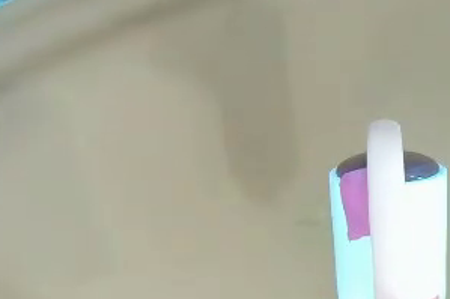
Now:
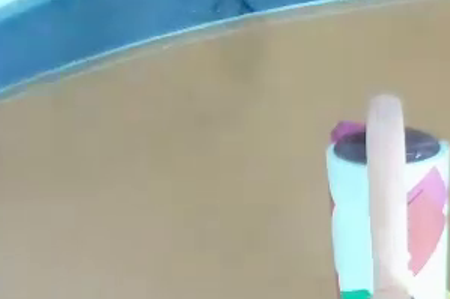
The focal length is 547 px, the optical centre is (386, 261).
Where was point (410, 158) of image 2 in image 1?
moved
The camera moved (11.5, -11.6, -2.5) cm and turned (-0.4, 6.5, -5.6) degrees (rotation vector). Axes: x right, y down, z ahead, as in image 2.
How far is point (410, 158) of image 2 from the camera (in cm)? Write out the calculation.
In image 1: it moved, so can't triangulate
Depth by eye ≈ 17.4 cm
